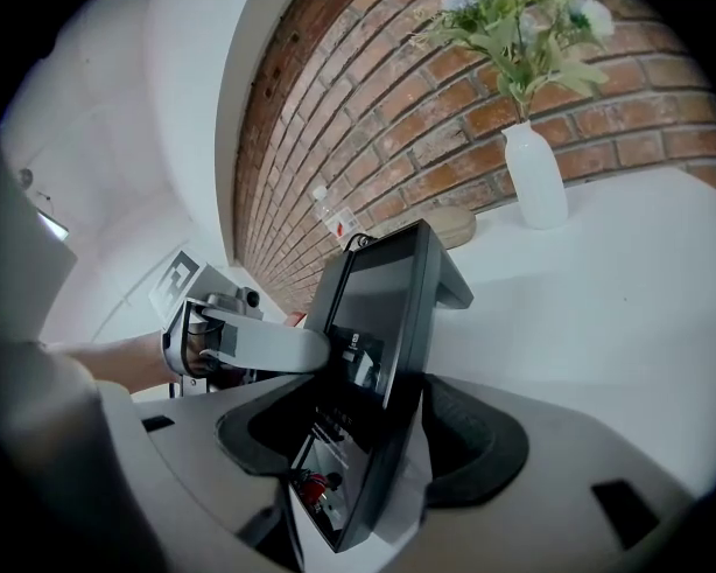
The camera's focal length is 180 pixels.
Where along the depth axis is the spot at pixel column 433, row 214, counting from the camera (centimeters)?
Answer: 27 centimeters.
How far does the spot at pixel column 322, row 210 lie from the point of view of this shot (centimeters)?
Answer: 39 centimeters.
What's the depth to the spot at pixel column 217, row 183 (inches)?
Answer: 26 inches.
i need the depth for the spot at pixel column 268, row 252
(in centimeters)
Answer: 121 centimeters.
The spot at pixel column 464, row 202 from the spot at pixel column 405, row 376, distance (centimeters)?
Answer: 37 centimeters.
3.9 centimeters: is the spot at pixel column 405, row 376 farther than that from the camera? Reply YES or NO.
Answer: YES.
